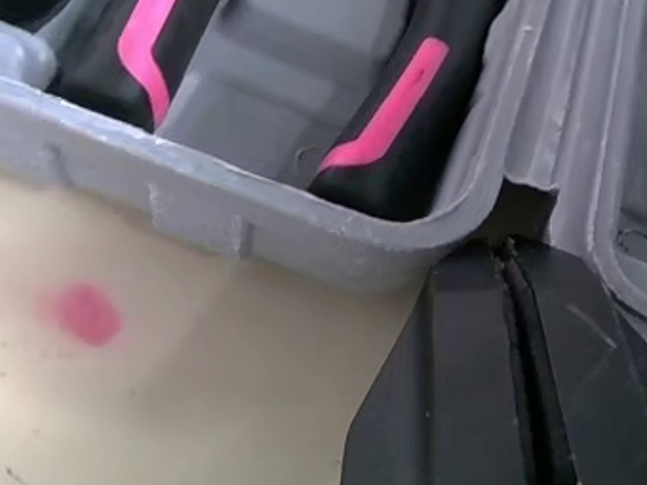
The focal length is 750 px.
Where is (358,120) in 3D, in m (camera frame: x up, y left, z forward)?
(0.017, -0.005, 0.103)

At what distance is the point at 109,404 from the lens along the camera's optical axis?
3.82 inches

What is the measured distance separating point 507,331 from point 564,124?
0.143 feet

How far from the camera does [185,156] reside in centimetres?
9.0

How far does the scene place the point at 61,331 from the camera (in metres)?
0.100

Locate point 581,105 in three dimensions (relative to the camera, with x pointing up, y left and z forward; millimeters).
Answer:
(20, -38, 104)

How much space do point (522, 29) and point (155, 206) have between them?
0.195 feet

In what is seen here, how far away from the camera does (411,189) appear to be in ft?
0.329

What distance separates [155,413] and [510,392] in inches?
1.98

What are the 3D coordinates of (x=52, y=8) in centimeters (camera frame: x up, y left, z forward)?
(3.4, 3.8, 11.1)

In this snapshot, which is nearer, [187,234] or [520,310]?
[520,310]

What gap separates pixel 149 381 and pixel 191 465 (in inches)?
0.46

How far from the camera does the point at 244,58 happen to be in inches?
4.68

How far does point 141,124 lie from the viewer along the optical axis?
100 mm

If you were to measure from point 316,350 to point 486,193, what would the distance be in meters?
0.031

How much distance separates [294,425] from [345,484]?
0.035 meters

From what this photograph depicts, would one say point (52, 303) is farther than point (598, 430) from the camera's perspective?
Yes

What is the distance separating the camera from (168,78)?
0.334 feet

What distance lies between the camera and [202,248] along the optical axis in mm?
105

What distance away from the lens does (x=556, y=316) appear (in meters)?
0.072

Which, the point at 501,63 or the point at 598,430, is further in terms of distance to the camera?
the point at 501,63
